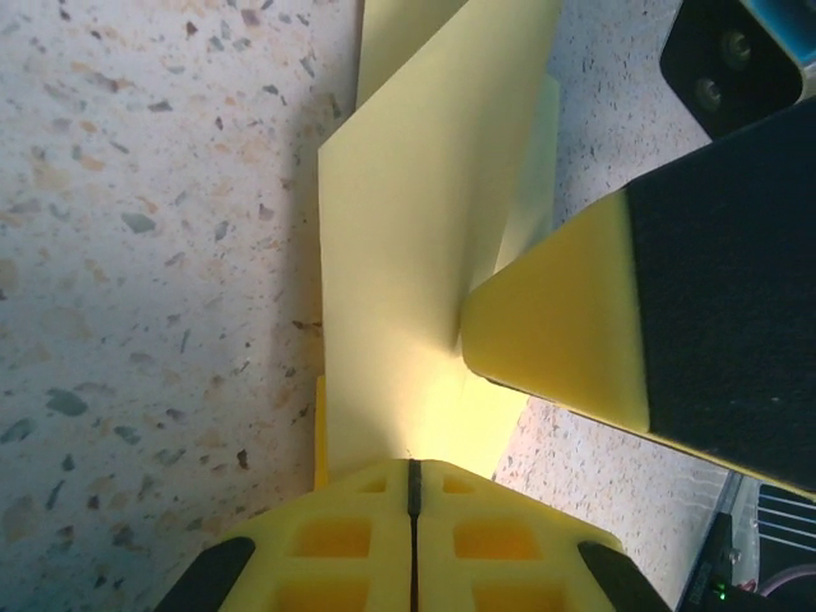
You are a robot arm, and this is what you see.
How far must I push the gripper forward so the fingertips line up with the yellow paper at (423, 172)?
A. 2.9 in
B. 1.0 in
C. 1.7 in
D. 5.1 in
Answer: C
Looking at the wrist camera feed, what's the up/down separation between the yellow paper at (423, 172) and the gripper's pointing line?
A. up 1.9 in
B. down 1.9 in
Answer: A
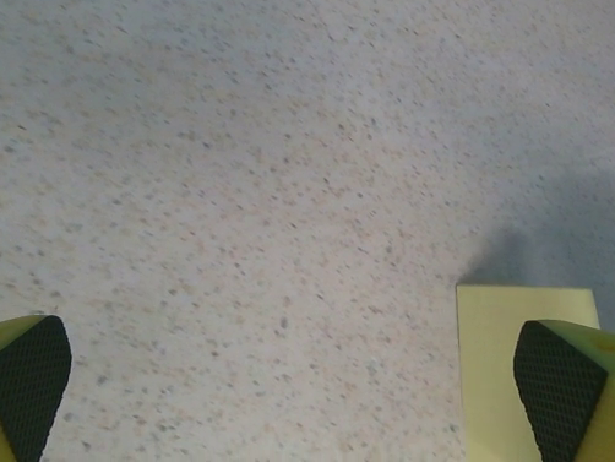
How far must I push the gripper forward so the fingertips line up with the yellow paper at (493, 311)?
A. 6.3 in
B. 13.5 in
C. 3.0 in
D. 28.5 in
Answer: A
